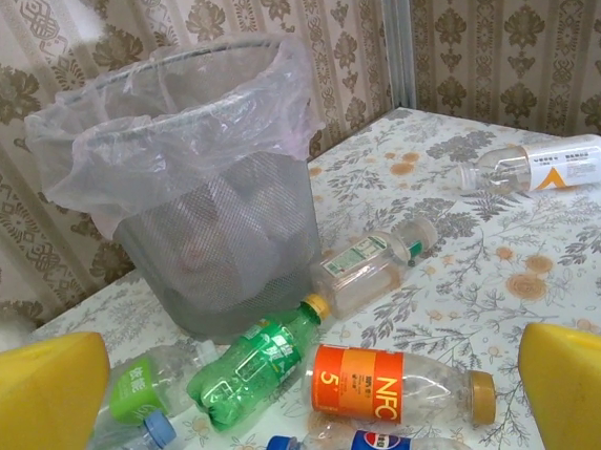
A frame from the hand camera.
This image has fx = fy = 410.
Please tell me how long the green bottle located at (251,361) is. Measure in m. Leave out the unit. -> 0.150
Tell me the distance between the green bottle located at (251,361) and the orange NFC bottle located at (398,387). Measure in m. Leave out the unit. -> 0.136
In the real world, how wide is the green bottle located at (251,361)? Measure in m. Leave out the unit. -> 0.057
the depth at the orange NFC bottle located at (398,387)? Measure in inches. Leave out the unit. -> 13.1
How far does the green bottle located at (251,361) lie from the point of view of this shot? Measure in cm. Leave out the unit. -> 38.3
